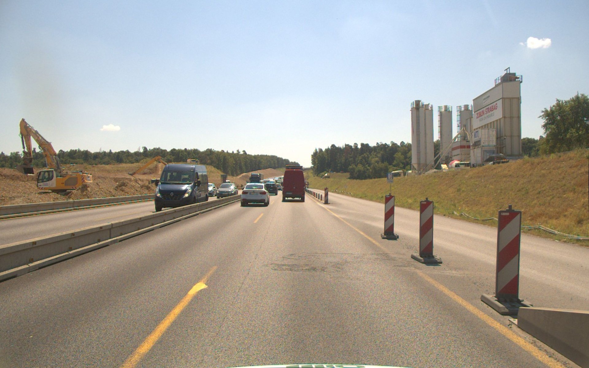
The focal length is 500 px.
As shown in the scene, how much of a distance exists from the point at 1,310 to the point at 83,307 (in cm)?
89

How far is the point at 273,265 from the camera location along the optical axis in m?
9.33

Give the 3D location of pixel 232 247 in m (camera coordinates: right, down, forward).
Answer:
(-1.60, 1.51, 11.83)

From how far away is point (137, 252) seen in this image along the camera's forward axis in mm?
10964

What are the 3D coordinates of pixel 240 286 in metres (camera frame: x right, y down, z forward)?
(-0.87, 1.50, 7.39)

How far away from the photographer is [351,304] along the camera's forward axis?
6.21 meters

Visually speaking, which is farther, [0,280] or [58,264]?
[58,264]

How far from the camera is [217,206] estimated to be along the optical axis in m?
29.8

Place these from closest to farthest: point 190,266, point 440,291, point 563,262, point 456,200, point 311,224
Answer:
1. point 440,291
2. point 190,266
3. point 563,262
4. point 311,224
5. point 456,200

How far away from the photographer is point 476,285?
753 centimetres

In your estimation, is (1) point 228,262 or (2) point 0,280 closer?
(2) point 0,280

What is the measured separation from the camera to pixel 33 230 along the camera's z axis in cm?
1581

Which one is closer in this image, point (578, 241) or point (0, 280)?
point (0, 280)

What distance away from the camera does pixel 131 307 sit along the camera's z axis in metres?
6.14

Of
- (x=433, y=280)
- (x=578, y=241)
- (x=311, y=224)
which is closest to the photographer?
(x=433, y=280)

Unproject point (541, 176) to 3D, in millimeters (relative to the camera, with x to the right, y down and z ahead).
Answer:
(13903, -231, 28451)

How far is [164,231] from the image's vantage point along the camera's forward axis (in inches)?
606

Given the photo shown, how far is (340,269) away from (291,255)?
1.87 m

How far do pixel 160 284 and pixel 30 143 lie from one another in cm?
5089

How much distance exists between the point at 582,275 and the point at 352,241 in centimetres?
595

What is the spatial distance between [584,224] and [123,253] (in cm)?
1707

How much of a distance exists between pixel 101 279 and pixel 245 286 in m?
2.35

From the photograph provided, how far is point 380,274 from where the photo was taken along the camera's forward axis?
8604 millimetres
